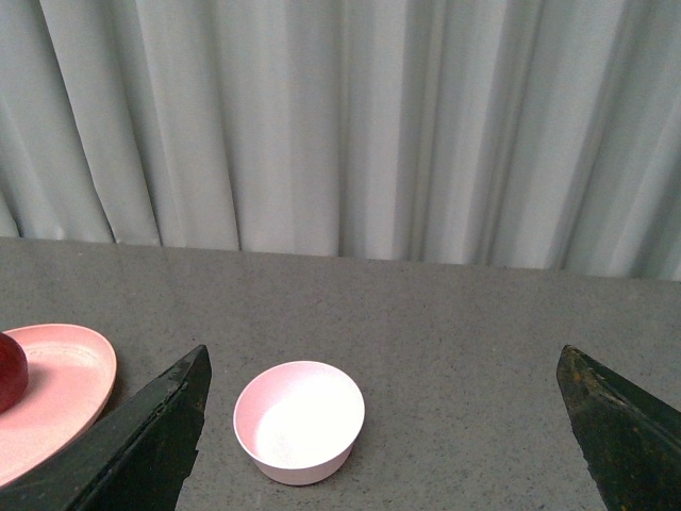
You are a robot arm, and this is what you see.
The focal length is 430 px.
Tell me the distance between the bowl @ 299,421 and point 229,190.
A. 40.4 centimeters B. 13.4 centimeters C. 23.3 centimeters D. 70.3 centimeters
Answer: A
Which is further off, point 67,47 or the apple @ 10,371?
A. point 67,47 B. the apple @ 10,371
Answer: A
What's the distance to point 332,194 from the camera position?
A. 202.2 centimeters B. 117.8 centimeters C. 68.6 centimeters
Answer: C
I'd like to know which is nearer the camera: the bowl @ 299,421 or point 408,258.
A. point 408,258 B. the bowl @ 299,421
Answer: B
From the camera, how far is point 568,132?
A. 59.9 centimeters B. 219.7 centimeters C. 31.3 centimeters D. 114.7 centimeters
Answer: A
